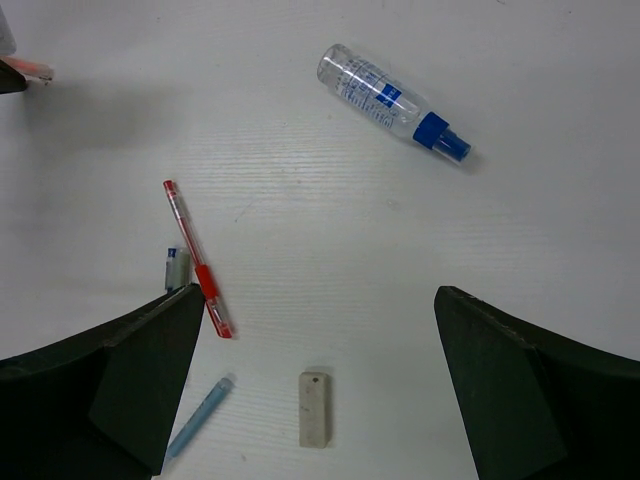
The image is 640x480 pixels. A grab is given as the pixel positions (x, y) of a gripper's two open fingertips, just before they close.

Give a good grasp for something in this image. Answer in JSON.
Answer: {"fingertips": [[372, 138], [414, 82]]}

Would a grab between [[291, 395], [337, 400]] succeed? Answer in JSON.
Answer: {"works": true}

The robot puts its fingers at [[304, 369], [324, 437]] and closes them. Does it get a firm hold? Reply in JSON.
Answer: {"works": false, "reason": "finger_hits_object"}

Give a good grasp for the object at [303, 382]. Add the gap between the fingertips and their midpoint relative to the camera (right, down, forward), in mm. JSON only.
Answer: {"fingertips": [[289, 405], [340, 409]], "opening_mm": 41, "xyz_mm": [-1, 131, 304]}

